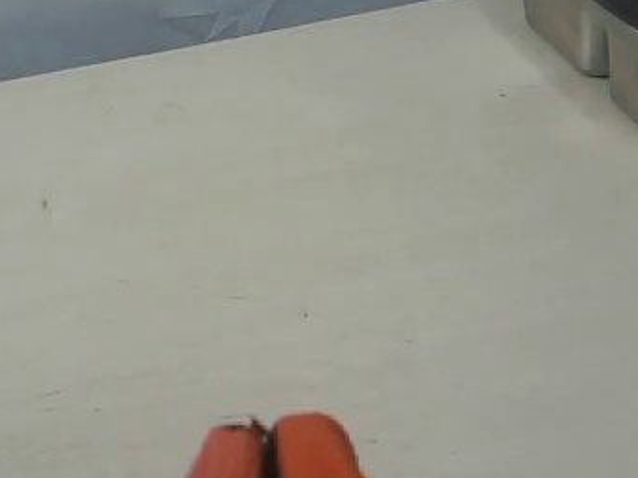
Looking through the camera, the spot at <340, 227> is about 464 mm away.
Looking through the camera, the spot at <304, 452> is about 107 mm away.
Looking through the camera, the spot at <91, 361> is about 401 mm away.
Looking through the camera, the spot at <85, 401> is about 381 mm away.
Looking through the camera, the spot at <233, 341> is about 403 mm away.
Looking through the camera, the spot at <363, 235> is about 456 mm away.
distance from the spot at <363, 235> to the spot at <233, 341> is roughly 92 mm
